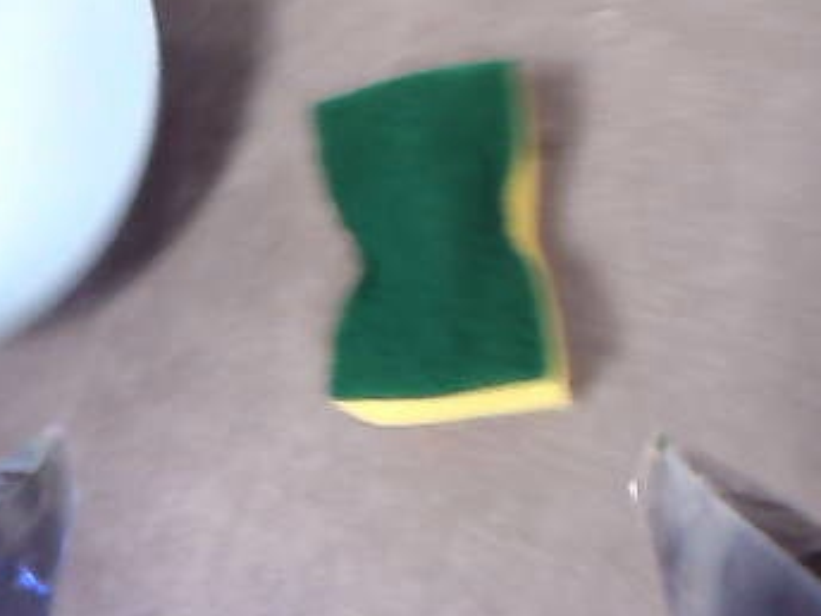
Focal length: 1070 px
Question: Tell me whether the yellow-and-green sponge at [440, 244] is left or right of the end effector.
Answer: Right.

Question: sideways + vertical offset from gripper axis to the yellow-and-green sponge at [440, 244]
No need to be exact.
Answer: 0.02 m right, 0.04 m down.

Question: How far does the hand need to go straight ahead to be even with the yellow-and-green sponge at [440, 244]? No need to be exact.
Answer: 0.19 m.

